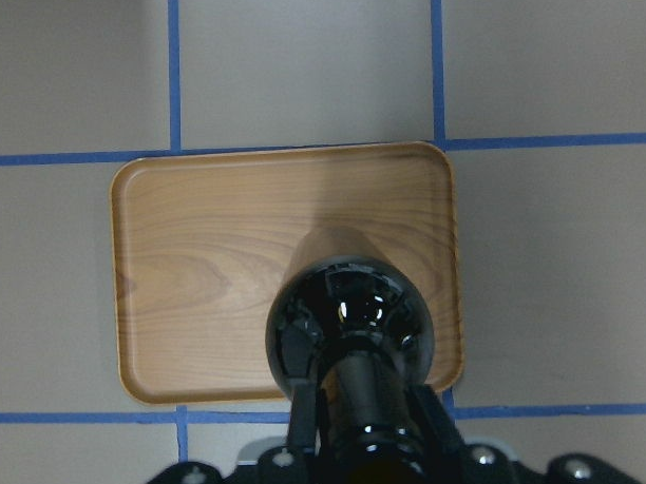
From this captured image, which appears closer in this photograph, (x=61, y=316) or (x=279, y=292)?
(x=279, y=292)

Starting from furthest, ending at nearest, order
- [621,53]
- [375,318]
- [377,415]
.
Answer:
[621,53], [375,318], [377,415]

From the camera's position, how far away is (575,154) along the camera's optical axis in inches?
17.26

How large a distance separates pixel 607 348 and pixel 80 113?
530mm

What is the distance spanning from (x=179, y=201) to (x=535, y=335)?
346 millimetres

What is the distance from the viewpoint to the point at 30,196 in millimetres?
460

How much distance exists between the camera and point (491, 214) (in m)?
0.441

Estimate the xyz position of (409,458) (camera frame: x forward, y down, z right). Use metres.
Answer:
(0.117, 0.052, 0.021)

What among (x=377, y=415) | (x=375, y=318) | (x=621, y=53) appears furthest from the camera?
(x=621, y=53)

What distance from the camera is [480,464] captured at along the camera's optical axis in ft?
0.364

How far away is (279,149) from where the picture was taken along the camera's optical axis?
1.474 ft

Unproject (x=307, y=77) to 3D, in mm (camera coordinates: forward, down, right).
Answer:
(448, -152, -14)

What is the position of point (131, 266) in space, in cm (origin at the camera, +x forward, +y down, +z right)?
(45.4, 2.2, -17.7)

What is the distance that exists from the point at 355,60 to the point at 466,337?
10.74 inches

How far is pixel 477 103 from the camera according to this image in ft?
1.449

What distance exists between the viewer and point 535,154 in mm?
440

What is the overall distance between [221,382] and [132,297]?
0.113m

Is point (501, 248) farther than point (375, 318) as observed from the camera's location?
Yes

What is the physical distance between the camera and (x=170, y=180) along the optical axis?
452 mm

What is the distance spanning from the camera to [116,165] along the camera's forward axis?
0.456 m

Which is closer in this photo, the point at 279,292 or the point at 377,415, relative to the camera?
the point at 377,415

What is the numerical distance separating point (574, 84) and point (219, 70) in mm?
325

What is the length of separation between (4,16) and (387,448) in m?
0.538
